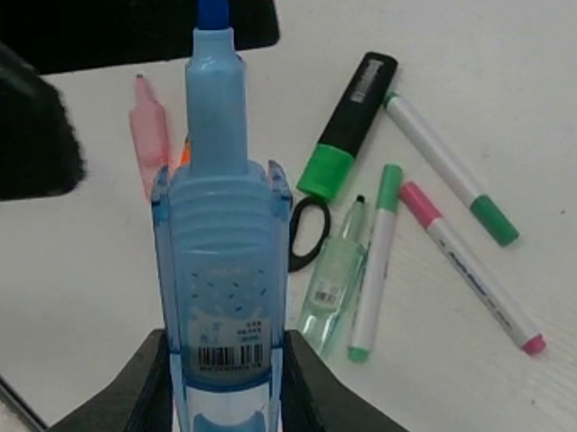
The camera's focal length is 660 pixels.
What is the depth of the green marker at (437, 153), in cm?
41.2
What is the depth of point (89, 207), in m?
0.496
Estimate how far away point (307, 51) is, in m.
0.465
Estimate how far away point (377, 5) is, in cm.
45.4
